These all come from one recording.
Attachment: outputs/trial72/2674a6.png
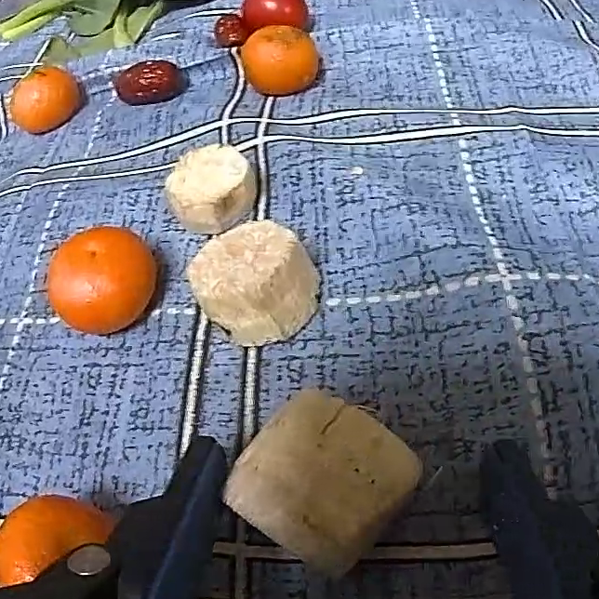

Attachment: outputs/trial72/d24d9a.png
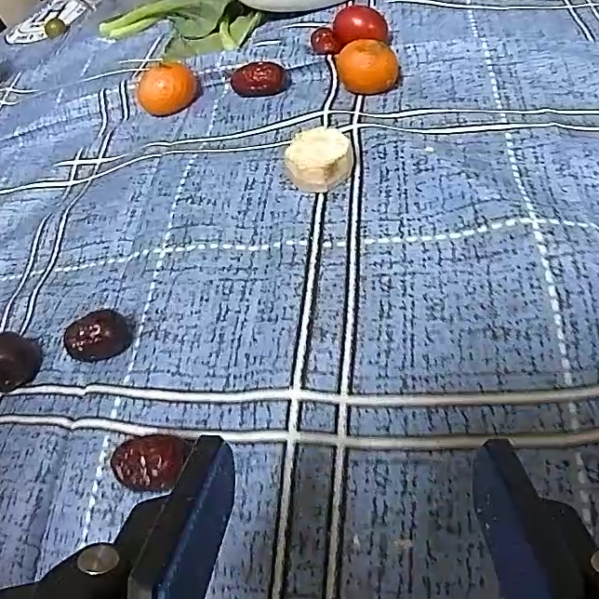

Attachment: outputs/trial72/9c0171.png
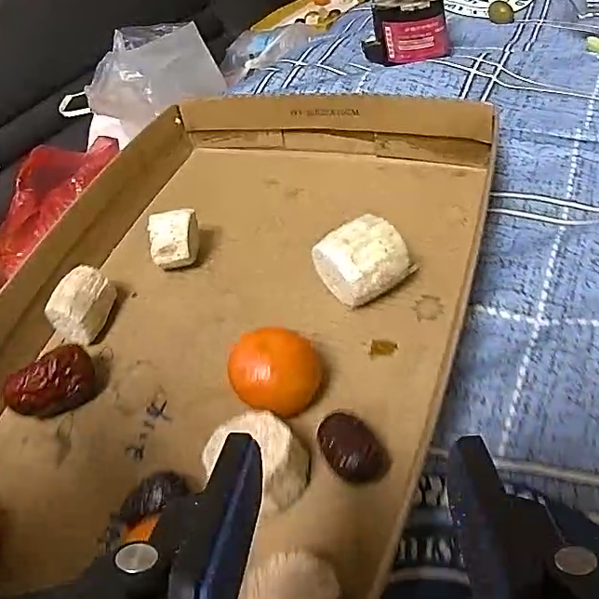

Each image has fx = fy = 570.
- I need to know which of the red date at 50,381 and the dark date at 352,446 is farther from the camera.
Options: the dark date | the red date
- the red date
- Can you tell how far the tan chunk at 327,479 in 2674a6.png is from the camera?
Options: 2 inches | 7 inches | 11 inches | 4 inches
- 4 inches
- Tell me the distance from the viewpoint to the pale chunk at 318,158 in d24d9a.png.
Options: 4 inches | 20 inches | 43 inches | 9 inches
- 9 inches
